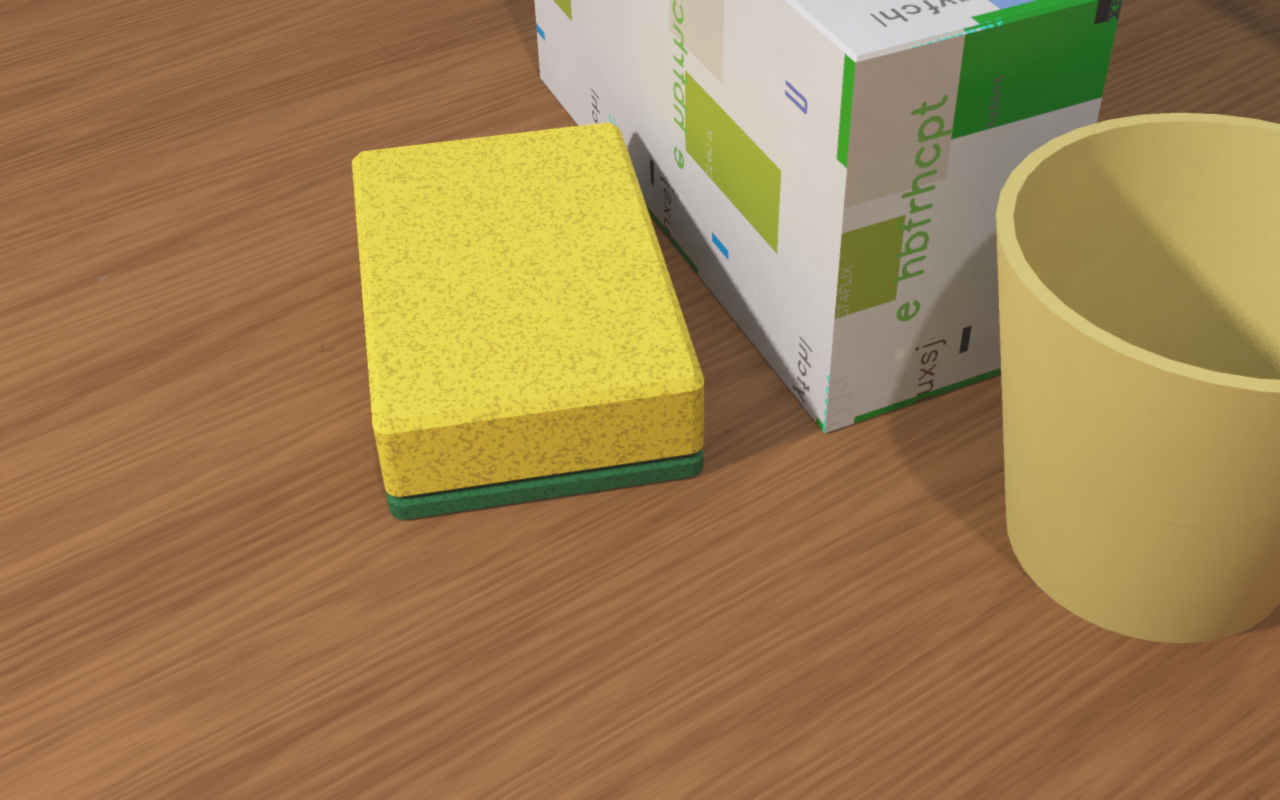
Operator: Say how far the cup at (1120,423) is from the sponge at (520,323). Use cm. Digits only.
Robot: 13.1
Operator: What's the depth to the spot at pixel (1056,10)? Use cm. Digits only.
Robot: 28.5
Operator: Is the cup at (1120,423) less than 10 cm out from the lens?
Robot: Nope.
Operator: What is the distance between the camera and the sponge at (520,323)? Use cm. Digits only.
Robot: 32.3
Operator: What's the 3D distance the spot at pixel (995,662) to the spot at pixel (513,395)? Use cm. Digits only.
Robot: 10.9
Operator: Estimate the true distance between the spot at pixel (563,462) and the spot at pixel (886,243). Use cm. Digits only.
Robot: 8.1
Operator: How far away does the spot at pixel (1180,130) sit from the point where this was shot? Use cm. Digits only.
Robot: 28.9
